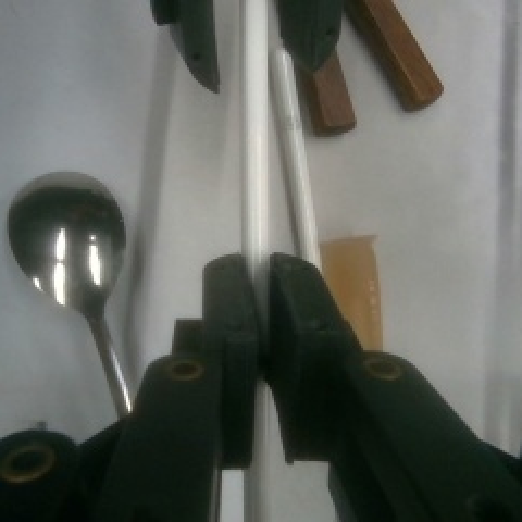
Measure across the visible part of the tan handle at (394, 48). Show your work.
Actual size ≈ 1.5 cm
Opposite edges: (379, 58), (412, 38)
Size in pixels = √((412 - 379)² + (58 - 38)²) = 39 px
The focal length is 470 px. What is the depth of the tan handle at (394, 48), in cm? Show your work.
Depth = focal length · actual size / size in pixels = 470 · 1.5 / 39 = 18.1 cm
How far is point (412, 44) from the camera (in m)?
0.190
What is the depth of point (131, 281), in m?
0.168
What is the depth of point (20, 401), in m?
0.157
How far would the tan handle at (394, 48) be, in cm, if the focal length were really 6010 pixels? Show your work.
Depth = focal length · actual size / size in pixels = 6010 · 1.5 / 39 = 231.2 cm
